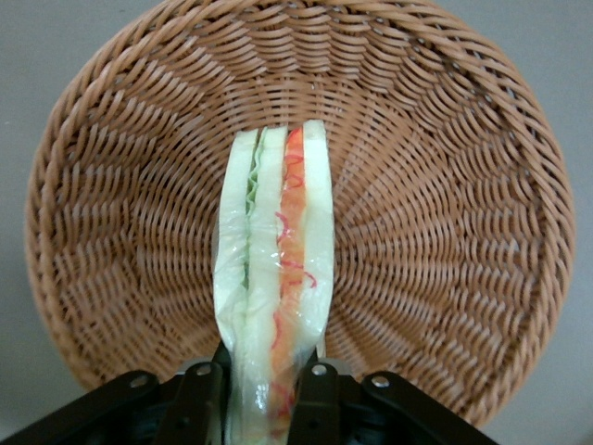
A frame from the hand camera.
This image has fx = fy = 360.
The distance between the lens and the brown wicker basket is 0.227 m.
